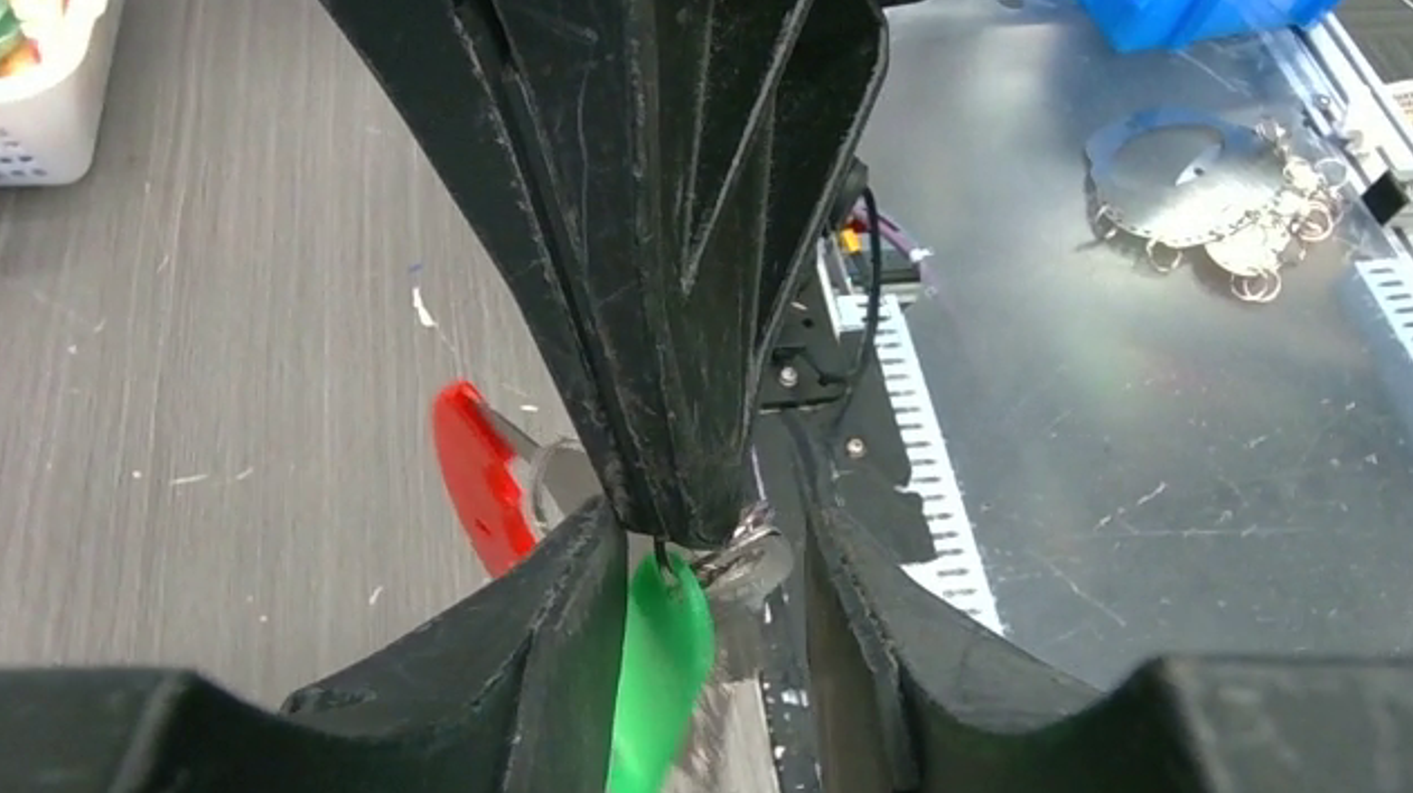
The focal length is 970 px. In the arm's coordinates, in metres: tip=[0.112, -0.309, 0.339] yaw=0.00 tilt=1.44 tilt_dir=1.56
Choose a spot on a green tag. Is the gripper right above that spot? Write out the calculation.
Green tag: pixel (670, 623)
Where the gripper would land: (711, 520)
Gap right in the picture ≈ -0.005 m
Gap up in the picture ≈ -0.016 m
Picture right, in the arm's axes = (cos(yaw), sin(yaw)) = (cos(0.00), sin(0.00)) = (1.000, 0.000)
Picture up, in the arm's axes = (-sin(yaw), cos(yaw)) = (0.000, 1.000)
Move = gap right * picture right + gap up * picture up = -0.005 * (1.000, 0.000) + (-0.016) * (0.000, 1.000) = (-0.005, -0.016) m
Target = tip + move = (0.112, -0.309) + (-0.005, -0.016) = (0.107, -0.325) m
Distance to move = sqrt((-0.005)^2 + (-0.016)^2) = 0.017 m
Lined up (within 0.02 m)? 0.017 < 0.02, so yes
